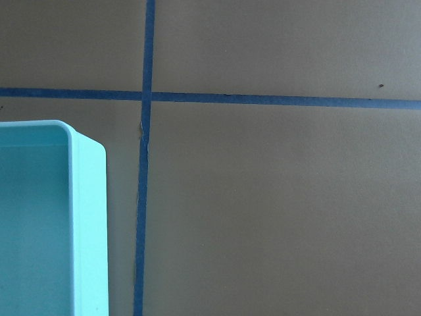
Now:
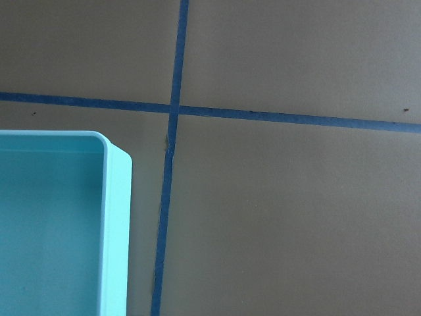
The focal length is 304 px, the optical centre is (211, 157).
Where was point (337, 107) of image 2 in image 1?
[312, 86]
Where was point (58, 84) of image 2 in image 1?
[25, 76]
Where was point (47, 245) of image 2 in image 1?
[23, 242]
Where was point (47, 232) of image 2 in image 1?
[22, 228]
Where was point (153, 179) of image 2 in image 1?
[129, 168]
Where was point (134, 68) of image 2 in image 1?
[103, 55]
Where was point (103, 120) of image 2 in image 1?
[74, 111]
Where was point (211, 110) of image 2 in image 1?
[184, 95]
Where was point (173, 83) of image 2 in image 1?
[144, 69]
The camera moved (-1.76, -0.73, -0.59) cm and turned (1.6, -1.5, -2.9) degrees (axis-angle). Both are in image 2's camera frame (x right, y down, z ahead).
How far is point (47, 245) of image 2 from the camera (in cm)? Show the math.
In image 1: (23, 242)
Lens distortion: small
With the camera's turn undone = (23, 242) rotated by (-1.6, 1.5, 2.9) degrees = (28, 240)
Disparity in x = 28 − 47 = -19 px
Pixels from centre = 28 − 211 = -183 px
Depth = (focal length × move right − pixels from centre × move ahead) / disparity = (304 × (-1.76) − (-183) × (-0.59)) / (-19) = (-535.04 − 107.97) / (-19) = -643.01 / (-19) = 33.8 cm
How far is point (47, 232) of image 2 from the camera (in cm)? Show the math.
In image 1: (22, 228)
Lens distortion: small
With the camera's turn undone = (22, 228) rotated by (-1.6, 1.5, 2.9) degrees = (28, 226)
Disparity in x = 28 − 47 = -19 px
Pixels from centre = 28 − 211 = -183 px
Depth = (focal length × move right − pixels from centre × move ahead) / disparity = (304 × (-1.76) − (-183) × (-0.59)) / (-19) = (-535.04 − 107.97) / (-19) = -643.01 / (-19) = 33.8 cm
